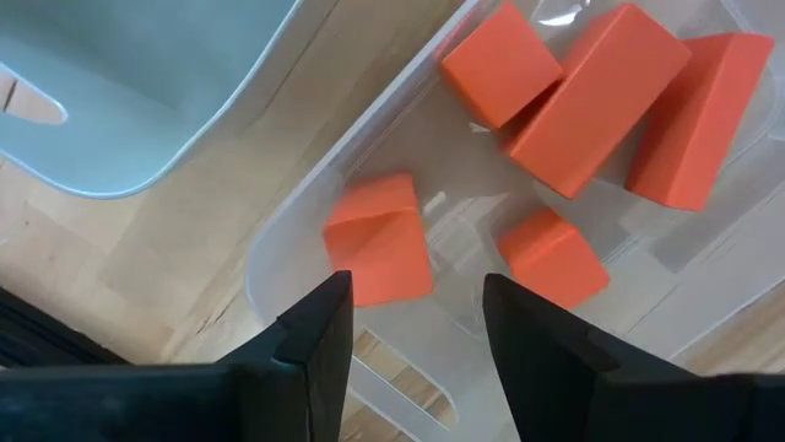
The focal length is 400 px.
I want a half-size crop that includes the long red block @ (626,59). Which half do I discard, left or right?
left
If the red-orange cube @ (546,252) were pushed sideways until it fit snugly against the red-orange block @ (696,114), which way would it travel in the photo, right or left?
right
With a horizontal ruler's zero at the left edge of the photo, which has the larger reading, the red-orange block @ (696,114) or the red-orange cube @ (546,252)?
the red-orange block
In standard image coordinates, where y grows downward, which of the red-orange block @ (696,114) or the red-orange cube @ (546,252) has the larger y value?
the red-orange cube
